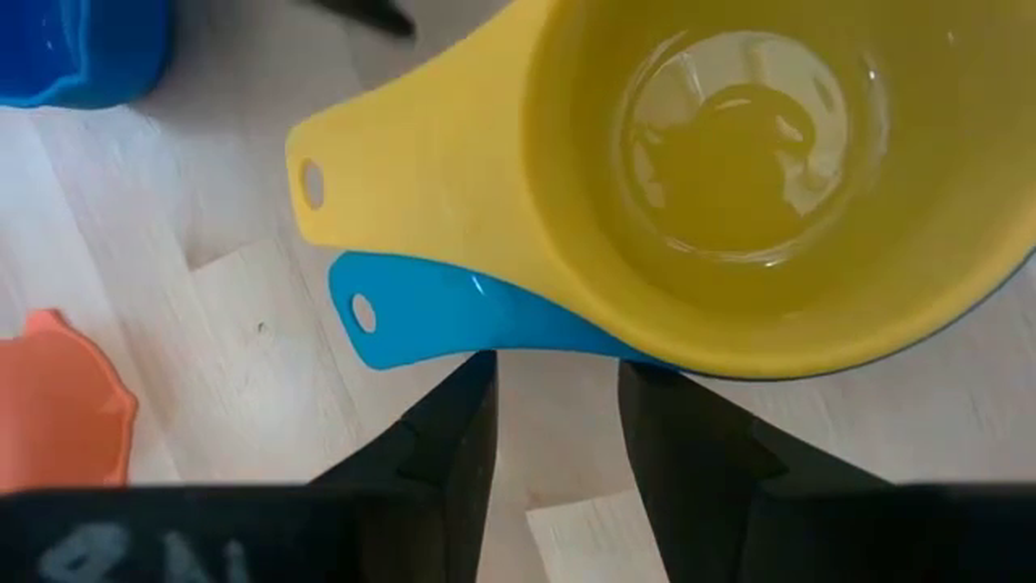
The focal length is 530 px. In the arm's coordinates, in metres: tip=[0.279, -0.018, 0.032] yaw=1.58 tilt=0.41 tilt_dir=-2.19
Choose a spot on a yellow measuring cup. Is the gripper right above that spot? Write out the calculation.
Yellow measuring cup: at (730, 162)
Going straight down, the gripper lands at: (602, 342)
Error right in the picture ≈ 0.030 m
Error up in the picture ≈ 0.045 m
Picture right, in the arm's axes = (cos(yaw), sin(yaw)) = (cos(1.58), sin(1.58)) = (-0.009, 1.000)
Picture up, in the arm's axes = (-sin(yaw), cos(yaw)) = (-1.000, -0.009)
Move = error right × picture right + error up × picture up = 0.030 × (-0.009, 1.000) + 0.045 × (-1.000, -0.009) = (-0.045, 0.030) m
New position = tip + move = (0.279, -0.018) + (-0.045, 0.030) = (0.234, 0.012) m
Length of the move = √((-0.045)² + 0.030²) = 0.054 m
Lined up (within 0.02 m)? 0.054 ≥ 0.02, so no
